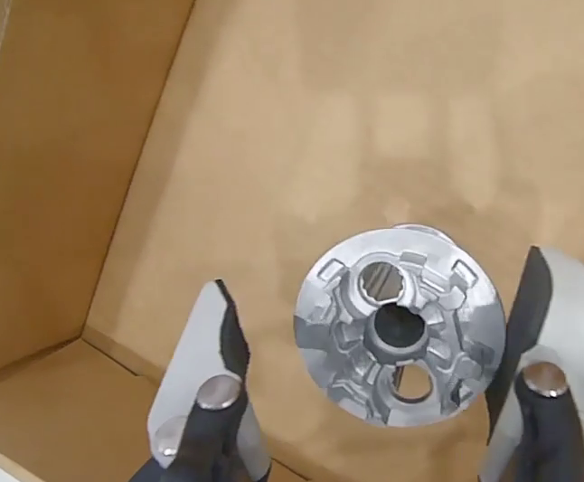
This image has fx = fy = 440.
Prompt: Is the metal hub near [397, 337] nearer than 7 centimetres to the camera or not? Yes or no?
Response: no

Prompt: How far does the camera sit from the point at [506, 19] (centimetres)? Write numbers in words.
Response: thirteen centimetres

Prompt: What's the straight distance from the metal hub near [397, 337] over to the point at [518, 17] (centimetres)? Write numbers in words.
Response: eleven centimetres

Prompt: distance camera the point at [100, 72]
Report lengths in centimetres. Write numbers in words.
Response: fifteen centimetres

Prompt: the depth at the point at [452, 202] (centimetres)? Write numbers in words.
Response: fifteen centimetres

Prompt: depth of the point at [125, 276]
Report lengths in centimetres. Write numbers in words.
Response: twenty-one centimetres

Prompt: Given the point at [490, 126] and the point at [332, 443], return the one farther from the camera.
Response: the point at [332, 443]

